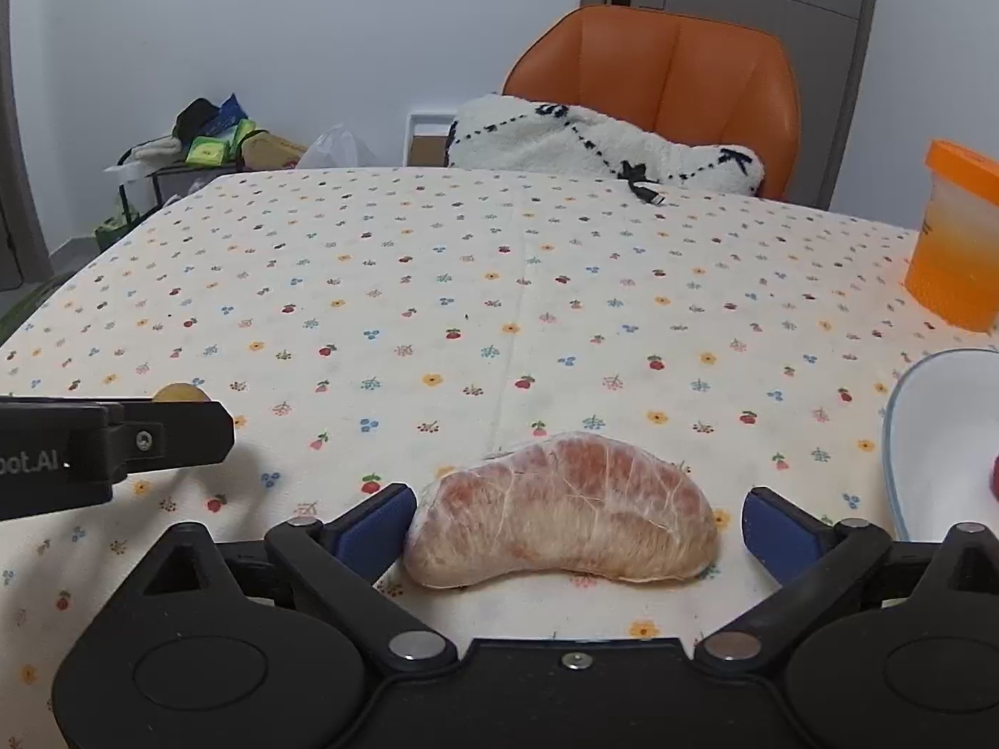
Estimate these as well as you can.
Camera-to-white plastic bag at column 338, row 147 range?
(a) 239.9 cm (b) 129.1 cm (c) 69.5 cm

b

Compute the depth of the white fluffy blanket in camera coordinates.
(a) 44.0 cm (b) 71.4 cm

b

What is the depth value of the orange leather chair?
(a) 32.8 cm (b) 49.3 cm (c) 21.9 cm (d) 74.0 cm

d

